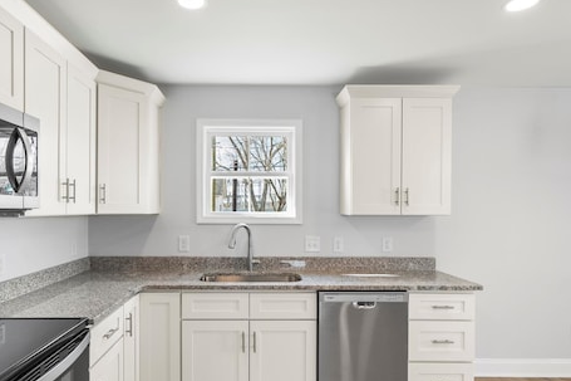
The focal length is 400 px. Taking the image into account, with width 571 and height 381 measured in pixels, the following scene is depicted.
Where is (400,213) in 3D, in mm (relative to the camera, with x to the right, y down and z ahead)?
(837, 168, 3003)

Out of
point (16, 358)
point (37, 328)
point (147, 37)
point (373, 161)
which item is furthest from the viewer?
point (373, 161)

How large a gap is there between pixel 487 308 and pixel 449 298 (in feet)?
3.11

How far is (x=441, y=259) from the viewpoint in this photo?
11.1ft

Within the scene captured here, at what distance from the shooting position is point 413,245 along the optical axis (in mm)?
3334

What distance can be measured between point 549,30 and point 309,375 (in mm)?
2504

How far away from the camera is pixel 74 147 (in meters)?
2.23

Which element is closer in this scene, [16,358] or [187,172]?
[16,358]

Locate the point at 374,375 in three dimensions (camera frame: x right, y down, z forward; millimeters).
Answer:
(575, 1210, 2632)

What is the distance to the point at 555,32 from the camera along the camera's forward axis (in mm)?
2429

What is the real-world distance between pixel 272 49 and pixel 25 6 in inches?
53.7

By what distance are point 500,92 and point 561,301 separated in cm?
180

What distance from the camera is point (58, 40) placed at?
199 centimetres

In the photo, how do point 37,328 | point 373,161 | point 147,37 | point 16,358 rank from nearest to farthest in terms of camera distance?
point 16,358, point 37,328, point 147,37, point 373,161

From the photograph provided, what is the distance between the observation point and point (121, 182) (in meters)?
2.65

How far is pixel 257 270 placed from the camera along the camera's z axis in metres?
3.13

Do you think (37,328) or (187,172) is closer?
(37,328)

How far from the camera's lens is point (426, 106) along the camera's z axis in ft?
9.94

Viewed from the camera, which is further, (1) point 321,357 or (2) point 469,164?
(2) point 469,164

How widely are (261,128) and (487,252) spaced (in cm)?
213

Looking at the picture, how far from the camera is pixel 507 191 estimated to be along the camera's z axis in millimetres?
3458

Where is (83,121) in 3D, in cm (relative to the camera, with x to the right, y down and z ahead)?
(-125, -43, 235)

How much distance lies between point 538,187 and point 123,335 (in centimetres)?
338
